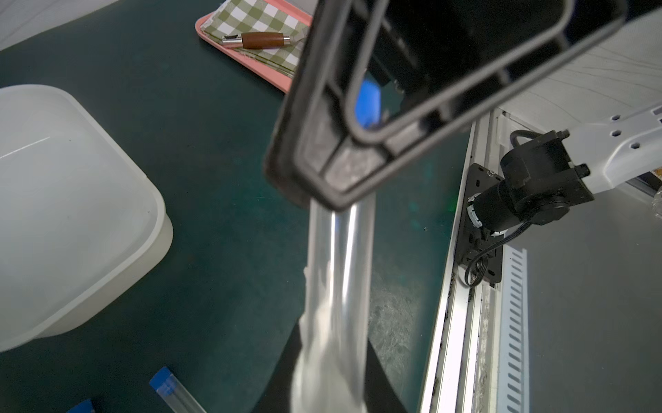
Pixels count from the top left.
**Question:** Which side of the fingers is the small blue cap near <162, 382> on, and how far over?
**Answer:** left by 15.4 cm

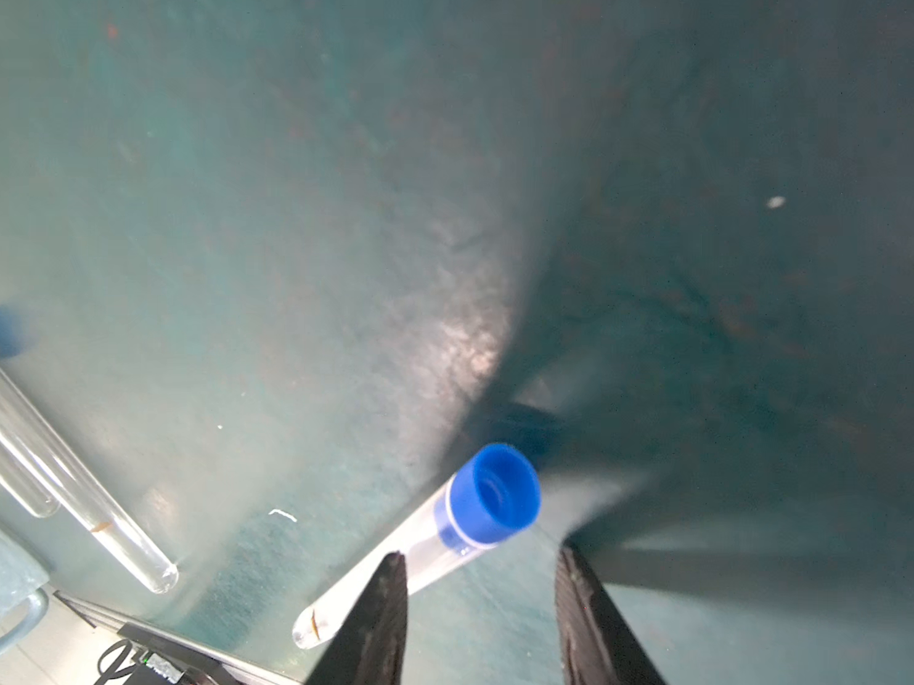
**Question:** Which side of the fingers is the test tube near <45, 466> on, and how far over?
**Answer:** left by 20.3 cm

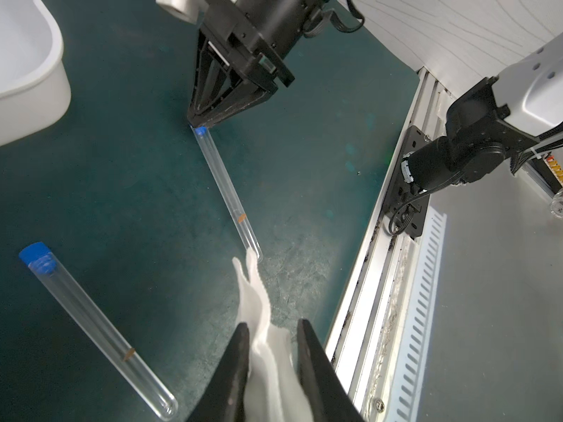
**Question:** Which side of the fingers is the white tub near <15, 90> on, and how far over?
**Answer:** left by 17.2 cm

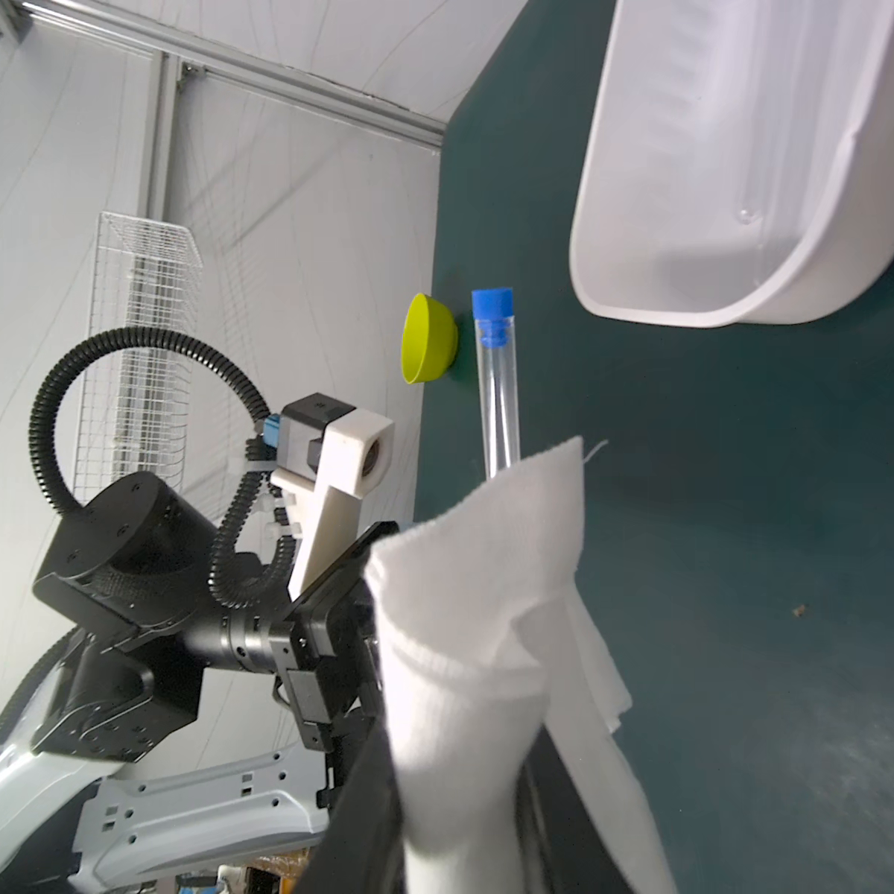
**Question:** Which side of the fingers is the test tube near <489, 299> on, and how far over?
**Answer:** right by 1.4 cm

